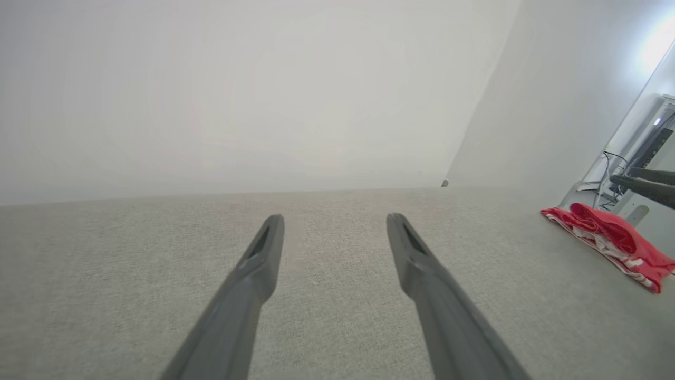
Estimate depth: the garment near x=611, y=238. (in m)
Looks like 0.378 m.
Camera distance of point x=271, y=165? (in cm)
About 51.2 cm from the camera.
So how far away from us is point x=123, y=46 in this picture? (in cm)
Depth: 33.0 cm.
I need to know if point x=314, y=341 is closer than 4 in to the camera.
No.
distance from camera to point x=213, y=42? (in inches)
Estimated at 14.6 in.
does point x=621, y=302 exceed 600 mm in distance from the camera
No.
